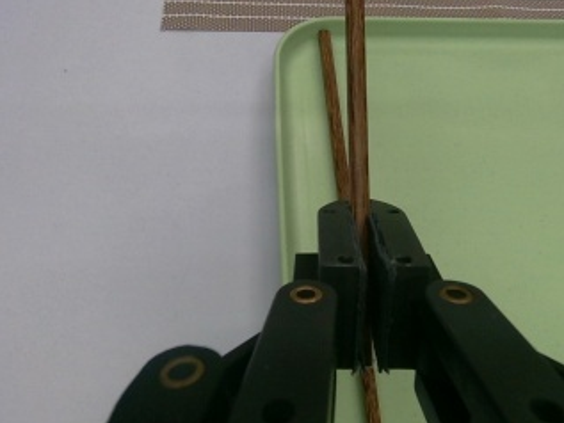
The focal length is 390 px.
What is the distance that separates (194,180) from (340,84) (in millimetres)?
95

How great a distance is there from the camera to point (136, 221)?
0.179 meters

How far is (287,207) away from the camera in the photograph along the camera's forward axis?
17.8 cm

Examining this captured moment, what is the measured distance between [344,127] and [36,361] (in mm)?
166

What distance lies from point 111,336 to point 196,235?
0.168 ft

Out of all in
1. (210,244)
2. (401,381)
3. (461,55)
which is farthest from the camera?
(461,55)

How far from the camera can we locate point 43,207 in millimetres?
183

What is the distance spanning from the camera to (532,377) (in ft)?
0.154

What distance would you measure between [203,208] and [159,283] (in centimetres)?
3.8

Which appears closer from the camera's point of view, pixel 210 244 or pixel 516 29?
pixel 210 244

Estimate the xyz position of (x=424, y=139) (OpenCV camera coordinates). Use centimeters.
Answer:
(7.4, -3.8, 19.5)

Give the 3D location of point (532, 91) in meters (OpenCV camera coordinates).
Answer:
(0.145, -0.070, 0.209)

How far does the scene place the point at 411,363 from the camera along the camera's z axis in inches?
2.97

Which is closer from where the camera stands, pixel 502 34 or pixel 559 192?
pixel 559 192

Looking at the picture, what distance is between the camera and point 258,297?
0.162 metres

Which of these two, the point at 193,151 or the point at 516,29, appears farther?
the point at 516,29

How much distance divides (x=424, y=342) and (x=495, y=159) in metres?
0.155

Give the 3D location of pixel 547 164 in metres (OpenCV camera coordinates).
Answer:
(0.138, -0.025, 0.188)

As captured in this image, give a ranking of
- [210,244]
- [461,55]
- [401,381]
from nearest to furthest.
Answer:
1. [401,381]
2. [210,244]
3. [461,55]

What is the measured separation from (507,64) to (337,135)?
12.2cm

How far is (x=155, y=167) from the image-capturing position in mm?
191

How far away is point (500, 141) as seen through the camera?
194 millimetres

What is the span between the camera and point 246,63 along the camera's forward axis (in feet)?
0.729
